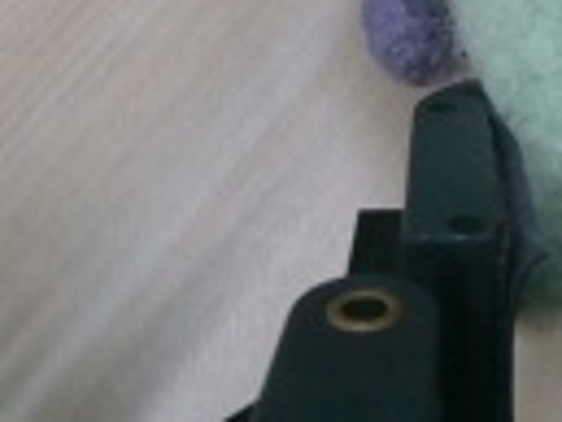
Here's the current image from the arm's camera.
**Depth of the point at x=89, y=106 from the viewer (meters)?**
Roughly 0.162 meters.

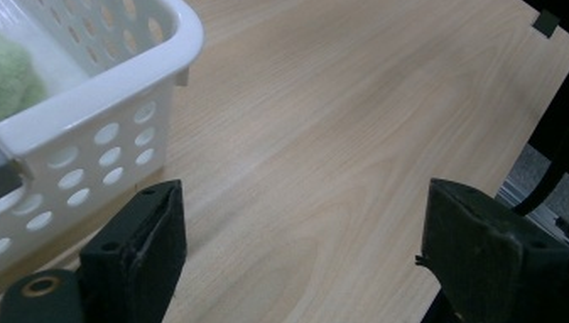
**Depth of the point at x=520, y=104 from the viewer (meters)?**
Roughly 0.288 meters.

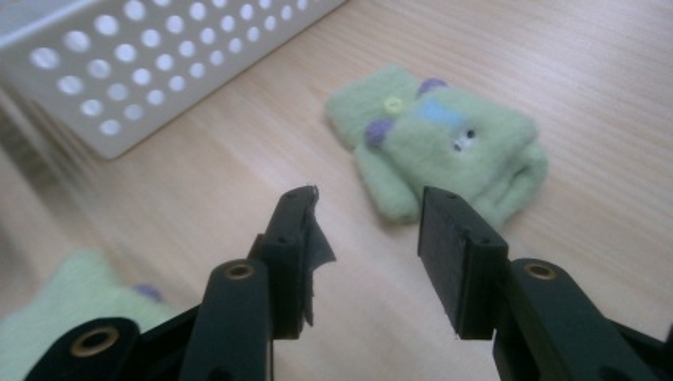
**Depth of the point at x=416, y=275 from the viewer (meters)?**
Roughly 0.159 meters.

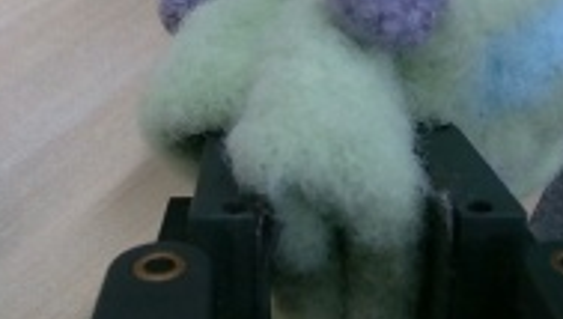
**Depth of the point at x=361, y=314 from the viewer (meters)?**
Roughly 0.084 meters.

